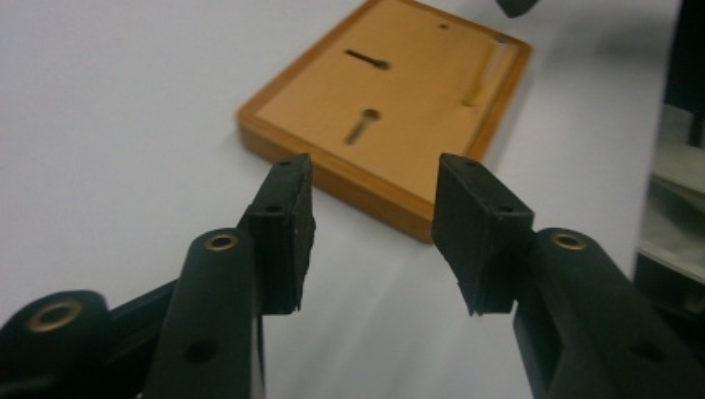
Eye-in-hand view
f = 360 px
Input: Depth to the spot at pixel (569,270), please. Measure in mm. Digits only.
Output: 67
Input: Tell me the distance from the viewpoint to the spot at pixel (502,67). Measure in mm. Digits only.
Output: 240
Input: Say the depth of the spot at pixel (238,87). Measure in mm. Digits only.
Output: 231
